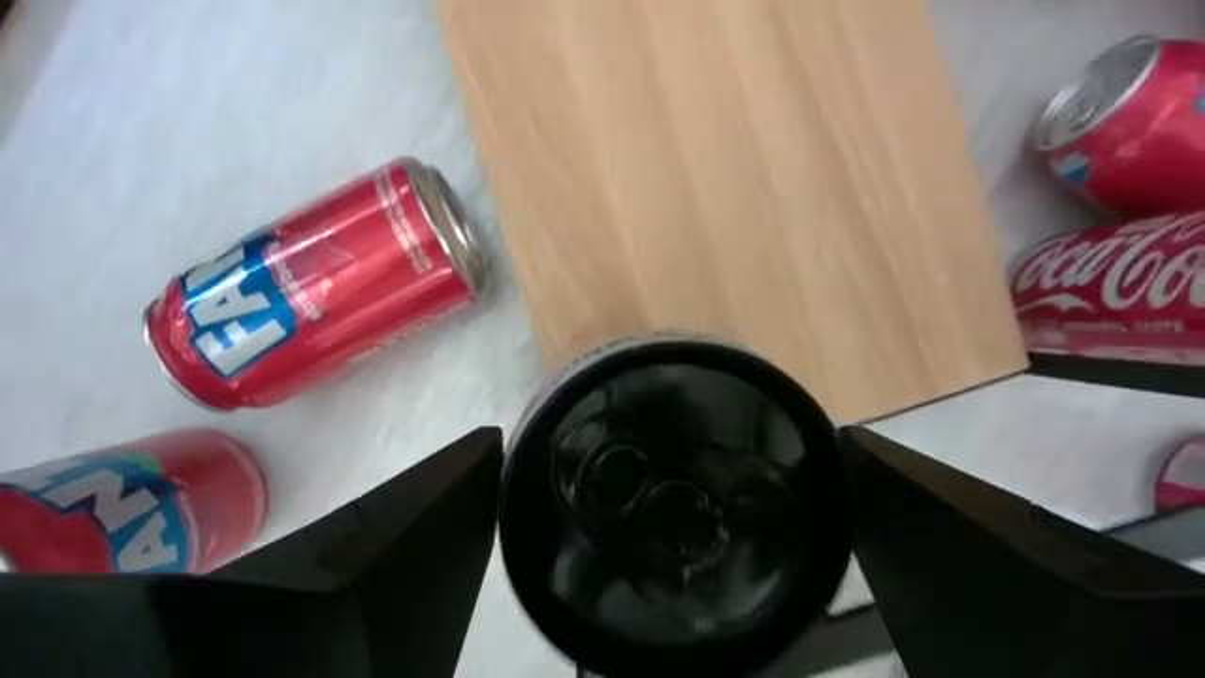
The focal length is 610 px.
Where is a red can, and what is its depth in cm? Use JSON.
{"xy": [366, 264], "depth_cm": 22.3}
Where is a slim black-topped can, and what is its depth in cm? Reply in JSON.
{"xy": [674, 530], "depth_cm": 9.4}
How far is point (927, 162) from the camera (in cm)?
25.3
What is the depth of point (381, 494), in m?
0.077
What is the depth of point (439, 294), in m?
0.234
